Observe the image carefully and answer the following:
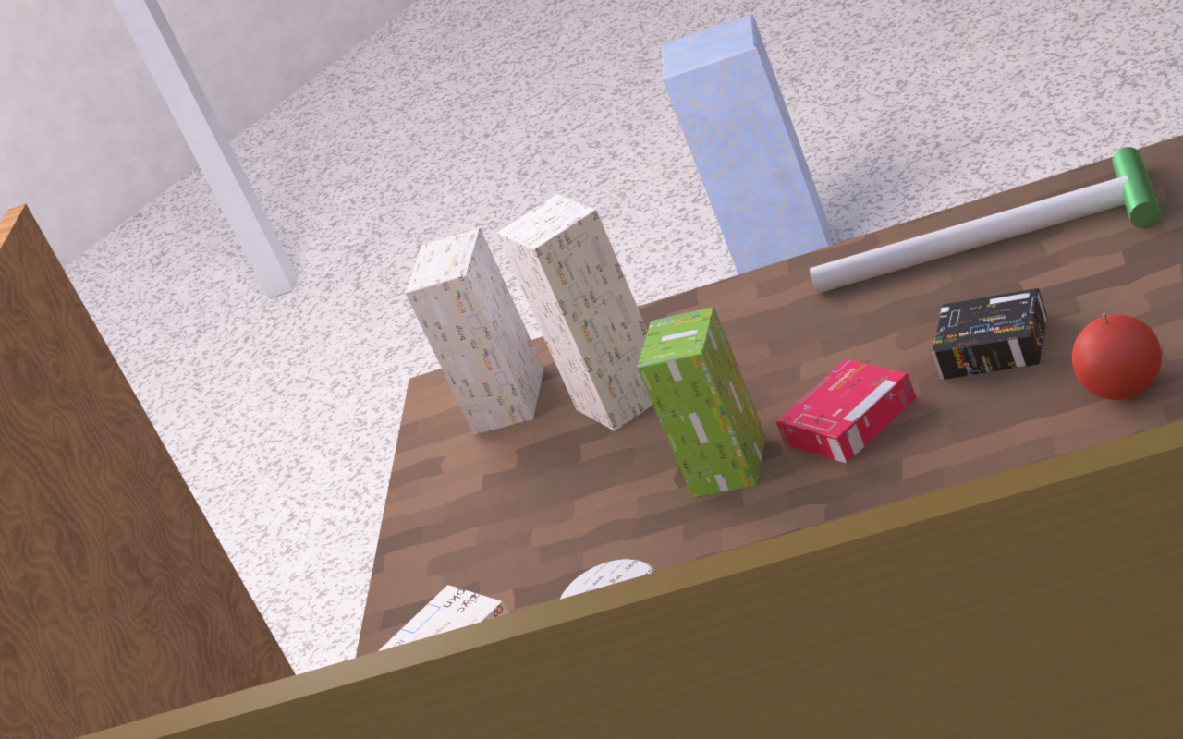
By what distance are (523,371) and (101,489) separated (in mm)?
427

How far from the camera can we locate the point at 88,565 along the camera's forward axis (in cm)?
198.8

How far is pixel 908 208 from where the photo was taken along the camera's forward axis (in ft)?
13.278

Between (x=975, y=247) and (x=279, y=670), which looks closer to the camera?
(x=975, y=247)

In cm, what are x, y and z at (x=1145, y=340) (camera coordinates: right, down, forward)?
(43.0, -2.3, 165.9)

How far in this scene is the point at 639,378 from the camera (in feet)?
6.339

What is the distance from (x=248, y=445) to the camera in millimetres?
4230

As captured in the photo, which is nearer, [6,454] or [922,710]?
[922,710]

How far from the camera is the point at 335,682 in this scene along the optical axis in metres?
1.076

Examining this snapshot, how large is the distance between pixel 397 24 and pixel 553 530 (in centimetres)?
436.0

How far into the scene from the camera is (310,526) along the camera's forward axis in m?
3.878

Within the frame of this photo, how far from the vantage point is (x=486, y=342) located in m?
1.964

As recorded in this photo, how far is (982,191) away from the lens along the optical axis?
3.995m

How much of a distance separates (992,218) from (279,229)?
3.336 meters

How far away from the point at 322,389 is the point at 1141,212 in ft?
8.689

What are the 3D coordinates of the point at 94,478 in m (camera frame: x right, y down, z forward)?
(-0.478, 0.105, 2.054)

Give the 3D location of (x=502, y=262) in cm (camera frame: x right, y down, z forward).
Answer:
(-18.8, -22.5, 449.6)

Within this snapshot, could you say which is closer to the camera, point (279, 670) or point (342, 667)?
point (342, 667)

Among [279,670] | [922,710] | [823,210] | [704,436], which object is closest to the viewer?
[922,710]

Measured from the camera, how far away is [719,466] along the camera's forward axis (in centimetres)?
177.6

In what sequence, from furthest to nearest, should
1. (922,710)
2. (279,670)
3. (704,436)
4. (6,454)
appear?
1. (279,670)
2. (6,454)
3. (704,436)
4. (922,710)

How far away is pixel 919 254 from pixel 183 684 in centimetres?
83.0

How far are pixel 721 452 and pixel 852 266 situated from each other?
0.991ft
